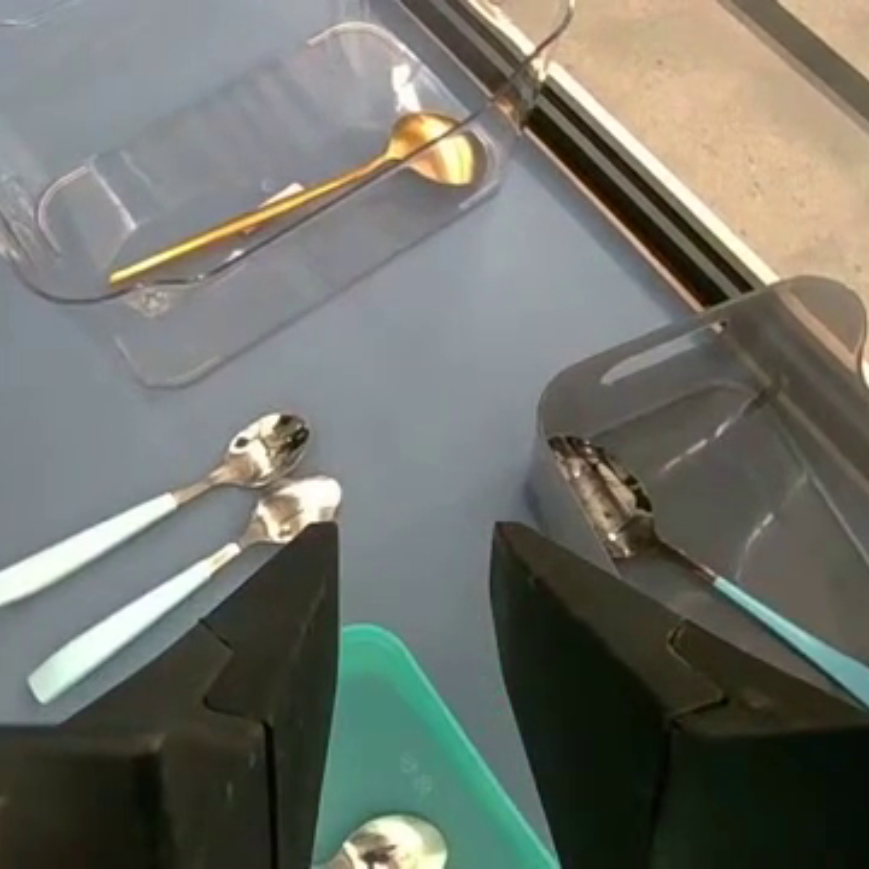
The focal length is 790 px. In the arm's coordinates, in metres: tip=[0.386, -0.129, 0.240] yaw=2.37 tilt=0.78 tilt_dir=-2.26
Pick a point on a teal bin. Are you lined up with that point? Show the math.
Teal bin: at (401, 768)
Where the gripper would land if lowered vertically: (431, 687)
Error right in the picture: about -0.012 m
Error up in the picture: about -0.026 m
Picture right, in the arm's axes = (cos(yaw), sin(yaw)) = (cos(2.37), sin(2.37)) = (-0.717, 0.697)
Picture up, in the arm's axes = (-sin(yaw), cos(yaw)) = (-0.697, -0.717)
Move = error right * picture right + error up * picture up = -0.012 * (-0.717, 0.697) + (-0.026) * (-0.697, -0.717) = (0.027, 0.010) m
Target = tip + move = (0.386, -0.129) + (0.027, 0.010) = (0.413, -0.119) m
Distance to move = sqrt(0.027^2 + 0.010^2) = 0.029 m
Lined up (within 0.02 m)? 0.029 >= 0.02, so no
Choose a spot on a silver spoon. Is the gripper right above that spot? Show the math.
Silver spoon: at (269, 447)
Where the gripper would land if lowered vertically: (431, 687)
Error right in the picture: about -0.070 m
Error up in the picture: about 0.111 m
Picture right, in the arm's axes = (cos(yaw), sin(yaw)) = (cos(2.37), sin(2.37)) = (-0.717, 0.697)
Picture up, in the arm's axes = (-sin(yaw), cos(yaw)) = (-0.697, -0.717)
Move = error right * picture right + error up * picture up = -0.070 * (-0.717, 0.697) + 0.111 * (-0.697, -0.717) = (-0.027, -0.128) m
Target = tip + move = (0.386, -0.129) + (-0.027, -0.128) = (0.359, -0.257) m
Distance to move = sqrt((-0.027)^2 + (-0.128)^2) = 0.131 m
Lined up (within 0.02 m)? 0.131 >= 0.02, so no
